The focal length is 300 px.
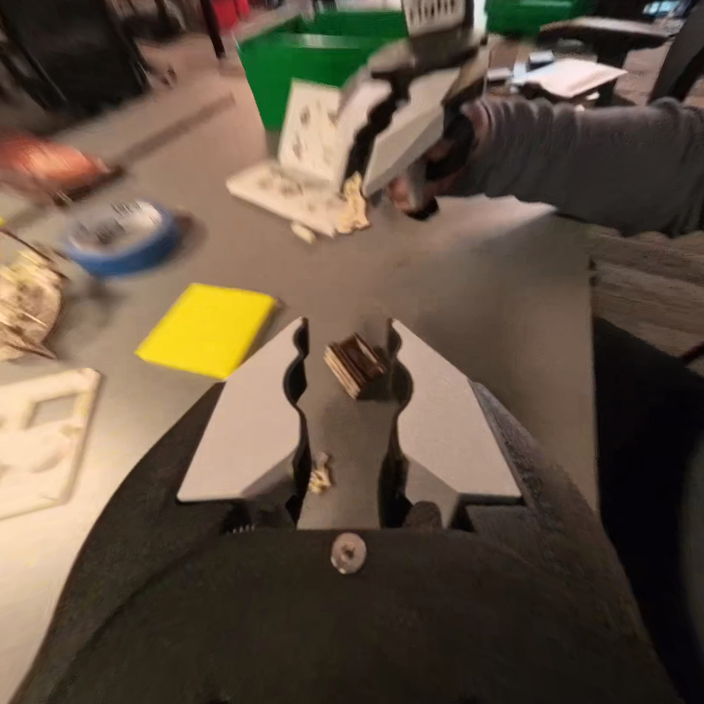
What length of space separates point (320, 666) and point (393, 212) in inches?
13.85

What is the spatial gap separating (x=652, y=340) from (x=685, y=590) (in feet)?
3.92

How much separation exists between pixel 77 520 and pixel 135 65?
2.41m

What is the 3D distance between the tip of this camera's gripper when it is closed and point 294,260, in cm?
16.3

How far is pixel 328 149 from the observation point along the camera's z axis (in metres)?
0.36

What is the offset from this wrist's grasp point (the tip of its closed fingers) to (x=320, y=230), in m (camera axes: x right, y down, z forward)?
(-0.033, -0.114, 0.160)

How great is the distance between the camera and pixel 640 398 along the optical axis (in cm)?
29.5

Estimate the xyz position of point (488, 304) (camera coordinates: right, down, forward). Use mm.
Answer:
(115, -40, 249)

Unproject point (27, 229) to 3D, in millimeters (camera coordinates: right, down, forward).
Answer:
(-363, -137, 330)

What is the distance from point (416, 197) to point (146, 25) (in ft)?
15.34

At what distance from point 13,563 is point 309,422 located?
168 millimetres

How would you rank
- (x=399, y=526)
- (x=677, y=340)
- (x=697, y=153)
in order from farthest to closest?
(x=677, y=340)
(x=697, y=153)
(x=399, y=526)

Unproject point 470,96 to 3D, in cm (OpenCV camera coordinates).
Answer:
(6.7, -14.5, 16.8)

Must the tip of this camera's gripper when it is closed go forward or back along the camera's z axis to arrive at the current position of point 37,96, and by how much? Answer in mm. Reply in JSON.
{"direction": "forward", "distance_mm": 1273}

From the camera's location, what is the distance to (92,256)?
25.9cm

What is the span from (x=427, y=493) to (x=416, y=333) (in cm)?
17.5

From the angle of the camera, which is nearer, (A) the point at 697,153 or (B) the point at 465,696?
(B) the point at 465,696

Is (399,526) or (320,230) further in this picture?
(320,230)

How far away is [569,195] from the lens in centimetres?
27.5

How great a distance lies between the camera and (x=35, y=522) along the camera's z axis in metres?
0.17

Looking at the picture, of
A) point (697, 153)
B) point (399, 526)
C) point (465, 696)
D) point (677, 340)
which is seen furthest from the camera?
point (677, 340)

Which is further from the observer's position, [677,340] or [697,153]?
[677,340]

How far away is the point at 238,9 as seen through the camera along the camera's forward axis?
14.435 feet

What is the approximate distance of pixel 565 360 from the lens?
0.22 m

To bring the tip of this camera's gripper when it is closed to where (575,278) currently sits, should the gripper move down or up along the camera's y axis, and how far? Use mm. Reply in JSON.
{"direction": "up", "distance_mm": 50}

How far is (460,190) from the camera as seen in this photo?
274 millimetres

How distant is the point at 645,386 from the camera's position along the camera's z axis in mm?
301
